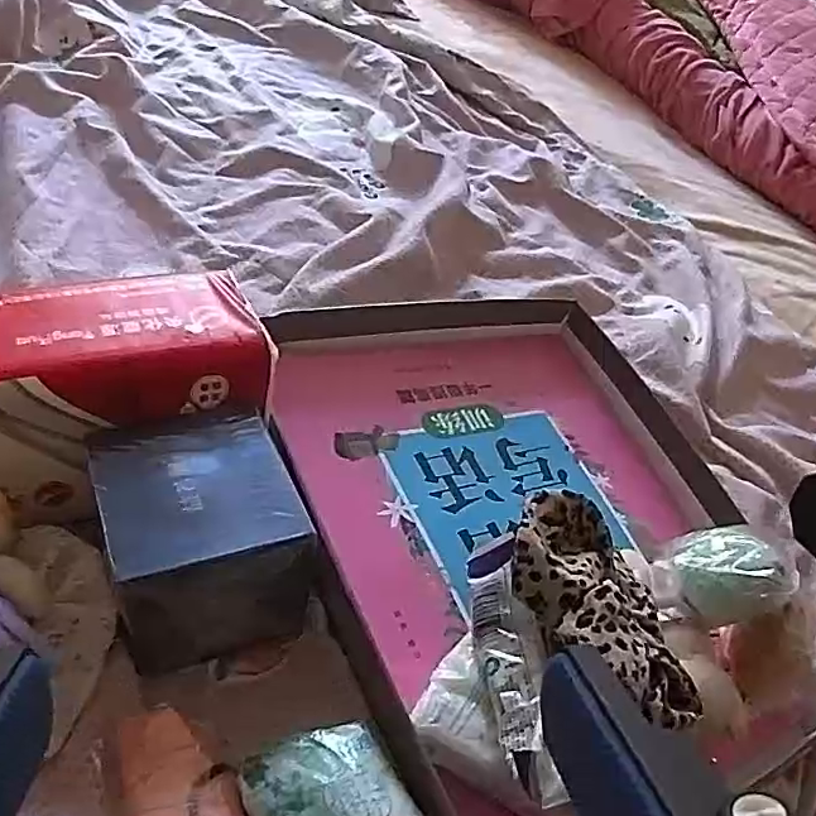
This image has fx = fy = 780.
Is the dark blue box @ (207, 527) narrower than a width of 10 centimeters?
Yes.
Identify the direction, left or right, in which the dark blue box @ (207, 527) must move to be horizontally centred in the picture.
right
